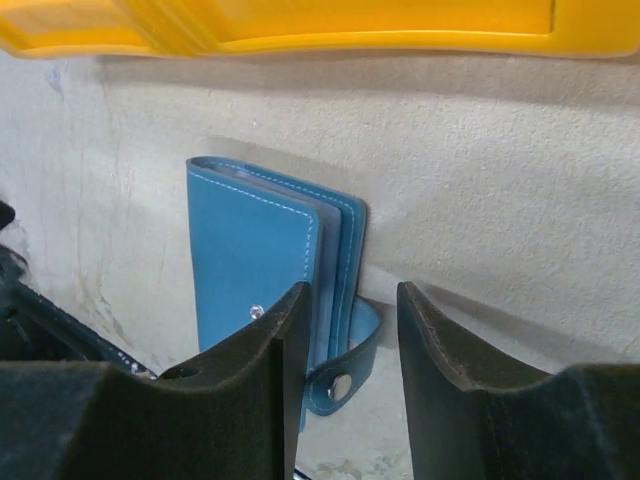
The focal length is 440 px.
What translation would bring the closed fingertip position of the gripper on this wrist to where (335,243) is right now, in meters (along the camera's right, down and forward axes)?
(-0.006, -0.016, 0.006)

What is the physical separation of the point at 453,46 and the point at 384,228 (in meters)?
0.073

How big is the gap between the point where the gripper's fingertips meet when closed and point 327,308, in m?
0.017

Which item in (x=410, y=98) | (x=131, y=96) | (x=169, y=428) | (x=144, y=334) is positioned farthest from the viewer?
(x=144, y=334)

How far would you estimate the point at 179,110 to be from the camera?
20.0 centimetres

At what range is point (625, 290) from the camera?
0.374 feet

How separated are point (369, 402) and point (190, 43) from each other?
0.153 m

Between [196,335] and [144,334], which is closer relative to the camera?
[196,335]

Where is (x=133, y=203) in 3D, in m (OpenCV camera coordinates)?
(-0.101, -0.020, 0.246)

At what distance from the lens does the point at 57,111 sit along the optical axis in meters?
0.262

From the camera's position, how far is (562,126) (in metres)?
0.111

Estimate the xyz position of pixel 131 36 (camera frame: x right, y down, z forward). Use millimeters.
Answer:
(-62, -67, 150)

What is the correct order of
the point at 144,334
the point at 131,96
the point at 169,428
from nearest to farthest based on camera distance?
the point at 169,428 < the point at 131,96 < the point at 144,334

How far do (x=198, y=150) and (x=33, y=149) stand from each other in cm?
16.1

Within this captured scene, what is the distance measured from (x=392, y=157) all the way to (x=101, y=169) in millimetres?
183

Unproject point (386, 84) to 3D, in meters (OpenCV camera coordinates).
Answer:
(0.021, -0.049, 0.138)

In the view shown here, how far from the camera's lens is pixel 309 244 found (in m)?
0.150

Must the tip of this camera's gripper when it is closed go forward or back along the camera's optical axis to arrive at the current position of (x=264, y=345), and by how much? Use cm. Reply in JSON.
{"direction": "back", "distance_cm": 5.8}

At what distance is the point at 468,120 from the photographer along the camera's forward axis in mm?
126

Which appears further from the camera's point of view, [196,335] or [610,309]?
[196,335]

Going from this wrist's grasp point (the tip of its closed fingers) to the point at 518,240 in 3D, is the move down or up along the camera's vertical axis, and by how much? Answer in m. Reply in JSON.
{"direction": "up", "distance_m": 0.018}

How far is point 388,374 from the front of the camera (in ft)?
0.580

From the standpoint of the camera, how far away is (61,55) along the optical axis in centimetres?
18.6

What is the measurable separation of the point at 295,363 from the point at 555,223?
8.3 centimetres

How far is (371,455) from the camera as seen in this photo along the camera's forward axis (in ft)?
0.657

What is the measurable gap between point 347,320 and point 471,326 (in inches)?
1.87

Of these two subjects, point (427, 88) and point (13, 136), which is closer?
point (427, 88)
